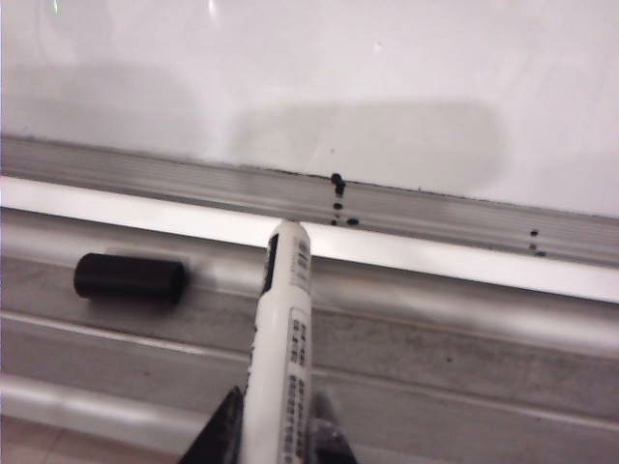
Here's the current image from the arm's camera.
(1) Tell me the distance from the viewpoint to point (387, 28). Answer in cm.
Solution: 10.9
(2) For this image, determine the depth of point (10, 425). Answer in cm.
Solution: 11.8
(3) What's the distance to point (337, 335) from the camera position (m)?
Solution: 0.142
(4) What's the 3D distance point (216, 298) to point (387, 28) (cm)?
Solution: 9.9
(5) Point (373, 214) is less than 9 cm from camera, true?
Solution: nope
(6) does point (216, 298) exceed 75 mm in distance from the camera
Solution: yep
